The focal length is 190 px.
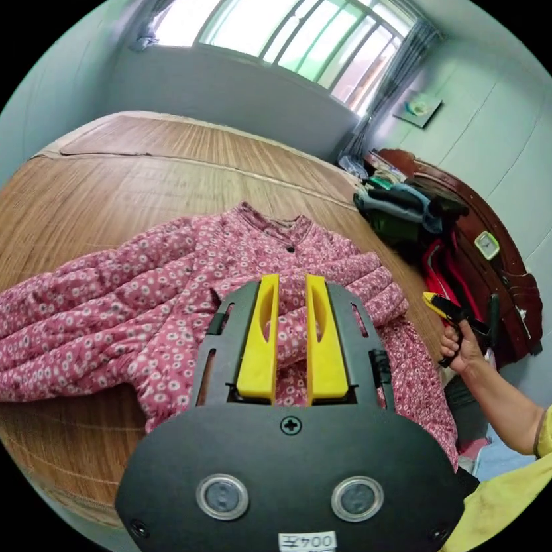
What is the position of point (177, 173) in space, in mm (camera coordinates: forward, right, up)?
(498, -316, 323)

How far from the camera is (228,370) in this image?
2.65 inches

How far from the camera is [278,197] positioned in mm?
637

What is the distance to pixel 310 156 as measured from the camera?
4.612ft

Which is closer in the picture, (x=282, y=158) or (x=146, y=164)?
(x=146, y=164)

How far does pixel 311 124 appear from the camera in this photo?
5.585ft

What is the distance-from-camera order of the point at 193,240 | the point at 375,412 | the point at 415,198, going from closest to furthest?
the point at 375,412
the point at 193,240
the point at 415,198

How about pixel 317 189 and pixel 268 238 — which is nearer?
pixel 268 238

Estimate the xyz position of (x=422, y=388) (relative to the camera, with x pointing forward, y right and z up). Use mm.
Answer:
(304, 340, -265)

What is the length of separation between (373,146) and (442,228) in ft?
5.46

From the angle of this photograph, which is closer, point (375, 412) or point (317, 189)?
point (375, 412)

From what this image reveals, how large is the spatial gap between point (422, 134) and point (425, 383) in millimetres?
2293

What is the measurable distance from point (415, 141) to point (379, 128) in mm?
575

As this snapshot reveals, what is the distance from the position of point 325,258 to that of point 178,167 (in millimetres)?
555

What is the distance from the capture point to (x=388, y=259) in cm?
71.7

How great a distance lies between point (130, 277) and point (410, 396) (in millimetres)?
556

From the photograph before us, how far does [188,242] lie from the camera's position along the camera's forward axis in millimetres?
310

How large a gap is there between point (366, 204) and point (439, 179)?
3.874 ft

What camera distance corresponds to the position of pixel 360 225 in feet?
2.67

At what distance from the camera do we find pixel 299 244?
18.27 inches

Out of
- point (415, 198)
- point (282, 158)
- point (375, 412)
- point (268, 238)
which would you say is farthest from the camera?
point (282, 158)

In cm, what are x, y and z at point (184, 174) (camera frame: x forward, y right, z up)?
(50.8, -29.4, 32.0)

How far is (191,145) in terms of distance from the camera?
0.68 metres
